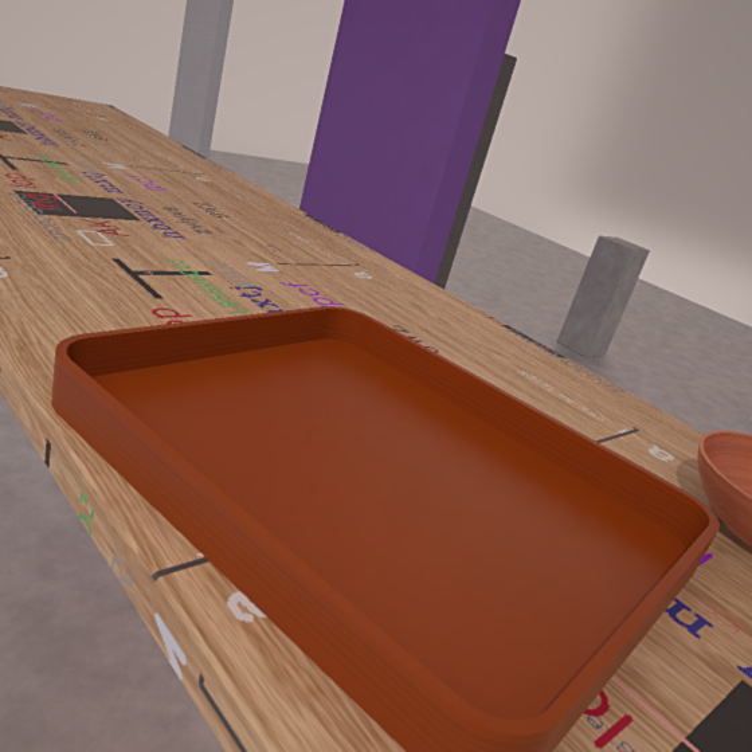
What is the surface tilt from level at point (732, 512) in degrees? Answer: ~57 degrees.
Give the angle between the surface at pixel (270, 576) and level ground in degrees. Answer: ~90 degrees.
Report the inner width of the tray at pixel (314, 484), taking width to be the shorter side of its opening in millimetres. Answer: ~251 millimetres.
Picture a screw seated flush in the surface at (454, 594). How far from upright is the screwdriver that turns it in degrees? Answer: ~0 degrees.
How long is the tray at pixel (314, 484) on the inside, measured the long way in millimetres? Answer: ~316 millimetres.
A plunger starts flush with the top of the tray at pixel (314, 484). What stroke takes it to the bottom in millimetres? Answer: ~27 millimetres.
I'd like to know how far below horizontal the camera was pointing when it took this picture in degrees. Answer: ~23 degrees.
